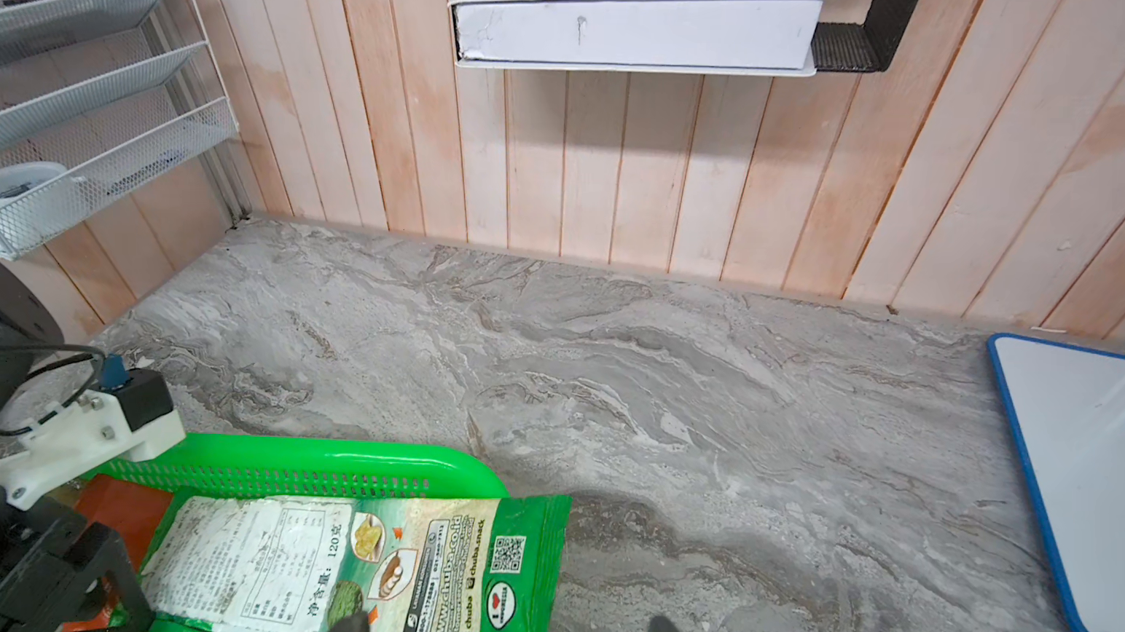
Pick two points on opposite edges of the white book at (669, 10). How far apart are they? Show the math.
Real span: about 25.8 cm
Opposite edges: (453, 10), (820, 10)
Apparent span = 820 - 453 = 367 px
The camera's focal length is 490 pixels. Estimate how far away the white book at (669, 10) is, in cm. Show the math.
Depth = focal length * real span / apparent span = 490 * 25.8 / 367 = 34.4 cm
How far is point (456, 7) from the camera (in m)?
0.38
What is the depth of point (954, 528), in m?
0.38
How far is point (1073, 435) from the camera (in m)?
0.41
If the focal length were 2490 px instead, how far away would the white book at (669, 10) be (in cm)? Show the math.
Depth = focal length * real span / apparent span = 2490 * 25.8 / 367 = 175.0 cm
